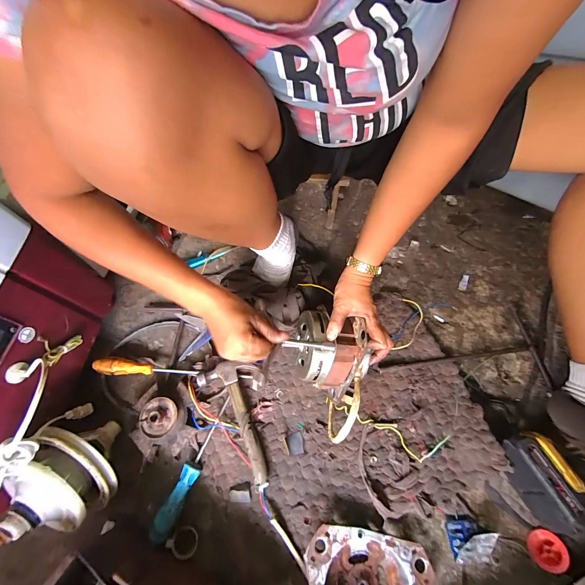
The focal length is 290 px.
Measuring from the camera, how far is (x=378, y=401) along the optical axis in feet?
1.649

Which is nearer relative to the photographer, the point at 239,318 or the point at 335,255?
the point at 239,318

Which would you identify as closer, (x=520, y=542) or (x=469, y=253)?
(x=520, y=542)

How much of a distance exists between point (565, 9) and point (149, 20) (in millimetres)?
276

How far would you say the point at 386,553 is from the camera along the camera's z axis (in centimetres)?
41.2

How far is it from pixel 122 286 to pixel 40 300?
0.702 feet

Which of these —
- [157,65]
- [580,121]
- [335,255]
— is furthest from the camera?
[335,255]

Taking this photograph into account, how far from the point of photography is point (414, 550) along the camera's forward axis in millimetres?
394

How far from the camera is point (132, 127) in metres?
0.155

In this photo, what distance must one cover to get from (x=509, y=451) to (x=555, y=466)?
1.96 inches

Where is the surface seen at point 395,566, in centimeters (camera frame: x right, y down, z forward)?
(14.4, 38.3, 40.1)

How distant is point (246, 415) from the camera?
476 mm

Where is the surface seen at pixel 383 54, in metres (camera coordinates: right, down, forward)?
(0.066, -0.174, 0.209)

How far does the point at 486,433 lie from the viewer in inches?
17.72

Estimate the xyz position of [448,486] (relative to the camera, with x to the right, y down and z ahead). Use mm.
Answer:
(237, 295, 437)

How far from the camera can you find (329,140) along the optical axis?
0.368 meters

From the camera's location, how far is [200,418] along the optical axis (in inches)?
19.47

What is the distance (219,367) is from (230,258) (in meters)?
0.266

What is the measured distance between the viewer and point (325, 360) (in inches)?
16.57

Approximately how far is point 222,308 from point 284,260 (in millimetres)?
181

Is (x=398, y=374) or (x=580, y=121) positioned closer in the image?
(x=580, y=121)

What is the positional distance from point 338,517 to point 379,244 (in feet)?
1.339

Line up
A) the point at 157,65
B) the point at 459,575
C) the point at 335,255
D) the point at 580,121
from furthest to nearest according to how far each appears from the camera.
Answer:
the point at 335,255 > the point at 459,575 > the point at 580,121 > the point at 157,65
